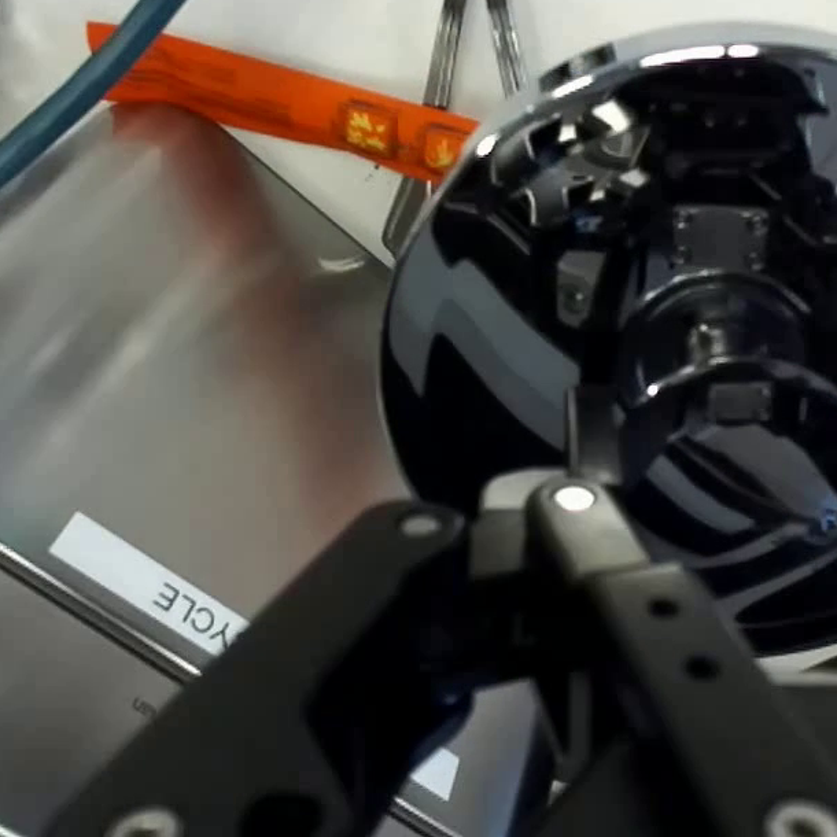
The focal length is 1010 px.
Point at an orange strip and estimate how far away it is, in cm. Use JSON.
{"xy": [262, 98], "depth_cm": 32.3}
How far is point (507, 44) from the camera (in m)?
0.298
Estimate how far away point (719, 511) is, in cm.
18.8
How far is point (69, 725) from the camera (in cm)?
22.1
